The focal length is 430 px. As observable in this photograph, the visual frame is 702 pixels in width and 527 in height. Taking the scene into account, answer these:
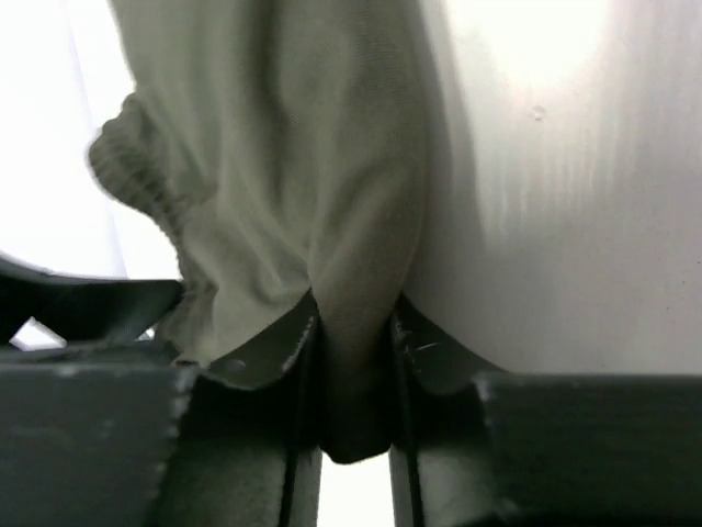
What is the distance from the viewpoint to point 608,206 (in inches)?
4.07

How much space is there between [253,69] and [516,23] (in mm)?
76

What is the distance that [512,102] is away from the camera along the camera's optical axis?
0.383 ft

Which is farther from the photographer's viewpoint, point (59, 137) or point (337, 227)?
point (59, 137)

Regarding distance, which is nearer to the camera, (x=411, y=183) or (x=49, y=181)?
(x=411, y=183)

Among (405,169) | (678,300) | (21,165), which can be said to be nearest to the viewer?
(678,300)

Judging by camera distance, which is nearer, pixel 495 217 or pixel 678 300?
pixel 678 300

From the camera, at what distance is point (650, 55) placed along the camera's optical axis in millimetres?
92

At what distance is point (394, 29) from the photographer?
12.0 cm

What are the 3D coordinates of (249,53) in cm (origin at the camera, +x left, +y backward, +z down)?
(3.3, -13.3, -6.2)

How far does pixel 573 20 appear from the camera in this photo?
0.326ft

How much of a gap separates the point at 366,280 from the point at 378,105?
49 mm

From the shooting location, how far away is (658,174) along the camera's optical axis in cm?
9.4

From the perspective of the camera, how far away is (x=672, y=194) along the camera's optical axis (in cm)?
9.2

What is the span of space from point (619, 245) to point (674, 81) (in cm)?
3.6

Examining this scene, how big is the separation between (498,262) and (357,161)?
0.170 ft

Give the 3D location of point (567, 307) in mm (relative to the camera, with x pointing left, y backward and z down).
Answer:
(-57, -115, 14)

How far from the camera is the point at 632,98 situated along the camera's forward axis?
0.315 feet

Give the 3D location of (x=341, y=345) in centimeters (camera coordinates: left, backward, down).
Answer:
(0.4, -11.8, 2.5)

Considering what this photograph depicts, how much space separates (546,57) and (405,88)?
37 mm

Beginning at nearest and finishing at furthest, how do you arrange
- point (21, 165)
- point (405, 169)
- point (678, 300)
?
point (678, 300) < point (405, 169) < point (21, 165)

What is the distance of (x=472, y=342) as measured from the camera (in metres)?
0.14
